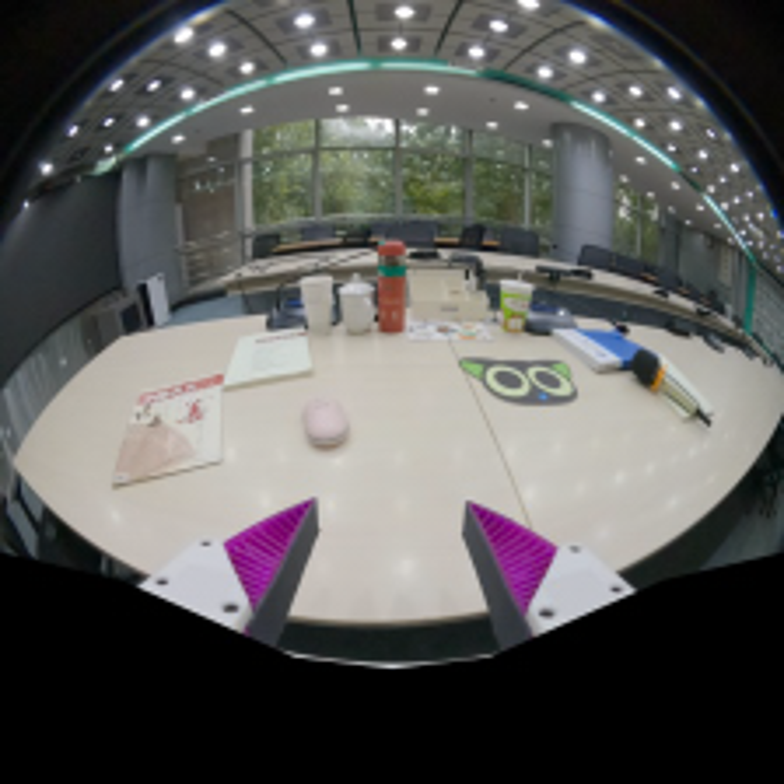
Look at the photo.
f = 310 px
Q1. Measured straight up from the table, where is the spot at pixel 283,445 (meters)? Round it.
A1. Its height is 0.00 m.

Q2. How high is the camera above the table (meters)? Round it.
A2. It's 0.28 m up.

